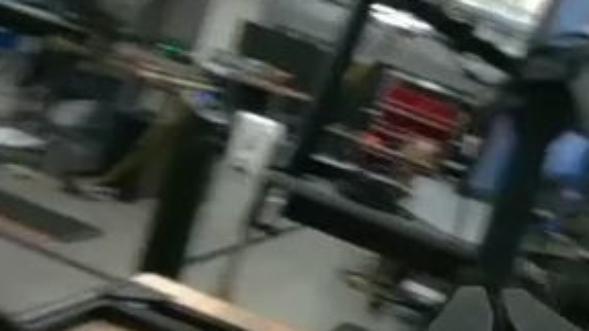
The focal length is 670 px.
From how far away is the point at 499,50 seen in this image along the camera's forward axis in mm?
1149

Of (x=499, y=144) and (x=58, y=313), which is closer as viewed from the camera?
(x=58, y=313)

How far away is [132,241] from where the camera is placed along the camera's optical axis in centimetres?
382.1

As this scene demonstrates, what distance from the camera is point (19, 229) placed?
3511 mm

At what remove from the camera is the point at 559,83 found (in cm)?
60.9

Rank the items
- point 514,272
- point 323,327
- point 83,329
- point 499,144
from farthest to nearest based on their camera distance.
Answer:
point 323,327 > point 499,144 > point 83,329 > point 514,272

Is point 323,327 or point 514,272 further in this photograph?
point 323,327

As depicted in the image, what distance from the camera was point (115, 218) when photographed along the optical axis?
4.156 meters

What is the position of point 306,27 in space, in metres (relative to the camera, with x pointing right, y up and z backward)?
(0.117, 1.079, -5.391)

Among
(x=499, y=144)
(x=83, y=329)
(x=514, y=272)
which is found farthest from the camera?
(x=499, y=144)

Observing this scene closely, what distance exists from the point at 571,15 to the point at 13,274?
2683 mm

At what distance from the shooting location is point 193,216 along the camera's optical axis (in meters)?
2.094

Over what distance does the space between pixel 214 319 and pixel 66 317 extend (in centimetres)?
15.7

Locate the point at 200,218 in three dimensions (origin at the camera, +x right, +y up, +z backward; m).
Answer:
(-0.275, -0.164, -2.116)

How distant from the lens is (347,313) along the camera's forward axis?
11.995 ft

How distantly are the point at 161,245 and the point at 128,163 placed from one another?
270.1 cm

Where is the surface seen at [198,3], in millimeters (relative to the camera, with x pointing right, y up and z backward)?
(-703, 1235, -5418)

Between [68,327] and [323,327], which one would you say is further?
[323,327]

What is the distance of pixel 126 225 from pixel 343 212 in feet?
10.503

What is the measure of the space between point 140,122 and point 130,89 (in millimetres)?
460

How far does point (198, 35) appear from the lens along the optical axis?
5.445 meters

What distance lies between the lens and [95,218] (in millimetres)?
4010

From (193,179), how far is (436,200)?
108.8 cm
